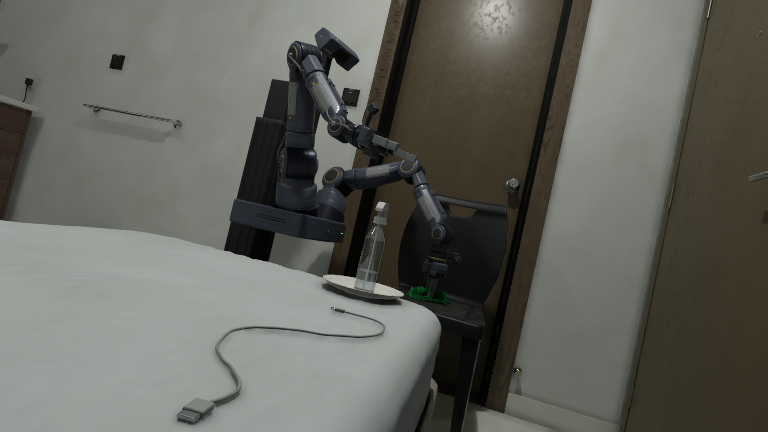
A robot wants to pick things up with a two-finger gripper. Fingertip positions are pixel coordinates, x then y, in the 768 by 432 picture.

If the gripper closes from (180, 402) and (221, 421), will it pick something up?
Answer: Yes

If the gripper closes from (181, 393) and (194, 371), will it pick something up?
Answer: No

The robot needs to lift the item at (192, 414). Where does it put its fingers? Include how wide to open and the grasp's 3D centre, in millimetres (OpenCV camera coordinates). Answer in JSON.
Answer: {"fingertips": [[171, 407], [218, 423]], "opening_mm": 38, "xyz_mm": [-133, 139, 290]}

